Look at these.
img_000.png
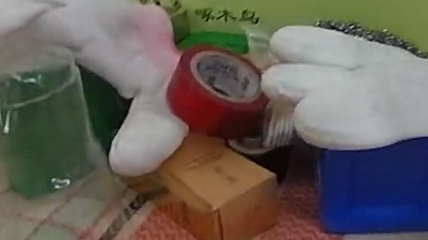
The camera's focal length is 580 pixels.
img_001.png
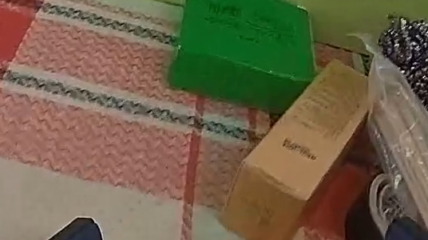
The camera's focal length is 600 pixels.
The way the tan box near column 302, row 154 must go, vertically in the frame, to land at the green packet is up.
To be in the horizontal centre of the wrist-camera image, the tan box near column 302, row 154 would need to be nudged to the left.
